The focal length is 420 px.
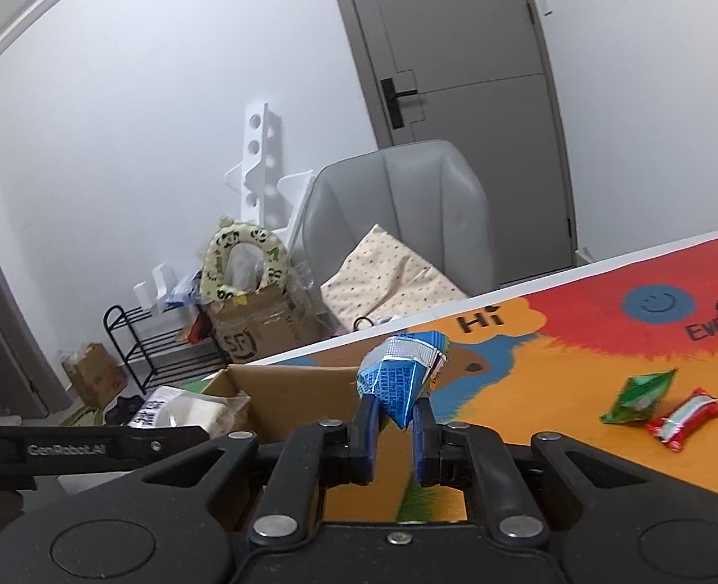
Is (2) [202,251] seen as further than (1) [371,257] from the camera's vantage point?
Yes

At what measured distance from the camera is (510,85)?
1.666 meters

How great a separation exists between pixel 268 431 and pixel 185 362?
2037mm

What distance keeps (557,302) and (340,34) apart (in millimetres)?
1647

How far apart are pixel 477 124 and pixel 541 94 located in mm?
355

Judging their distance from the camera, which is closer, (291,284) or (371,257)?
(371,257)

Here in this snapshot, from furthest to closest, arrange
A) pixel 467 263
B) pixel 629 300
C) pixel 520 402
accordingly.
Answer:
1. pixel 467 263
2. pixel 629 300
3. pixel 520 402

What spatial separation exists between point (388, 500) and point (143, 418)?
0.163 meters

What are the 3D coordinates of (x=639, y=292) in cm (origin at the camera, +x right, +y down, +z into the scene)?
(33.8, -0.1, 42.6)

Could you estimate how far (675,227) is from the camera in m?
1.036

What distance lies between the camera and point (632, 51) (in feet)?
3.137

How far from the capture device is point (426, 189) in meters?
1.024

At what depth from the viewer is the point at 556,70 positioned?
1.551m

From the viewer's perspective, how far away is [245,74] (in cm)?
167.7

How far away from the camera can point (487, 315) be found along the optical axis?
496 mm

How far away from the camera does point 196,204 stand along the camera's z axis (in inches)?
75.50

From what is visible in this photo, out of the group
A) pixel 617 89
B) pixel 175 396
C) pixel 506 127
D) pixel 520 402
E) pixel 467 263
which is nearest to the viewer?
pixel 175 396

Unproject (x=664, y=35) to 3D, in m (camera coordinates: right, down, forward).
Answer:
(0.820, -0.731, 0.765)

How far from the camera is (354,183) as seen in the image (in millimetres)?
1071

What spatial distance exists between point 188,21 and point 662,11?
1900mm

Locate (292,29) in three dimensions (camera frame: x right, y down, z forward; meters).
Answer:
(-0.322, -1.166, 1.594)

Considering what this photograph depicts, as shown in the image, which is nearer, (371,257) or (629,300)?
(629,300)

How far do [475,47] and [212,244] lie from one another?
1425 millimetres
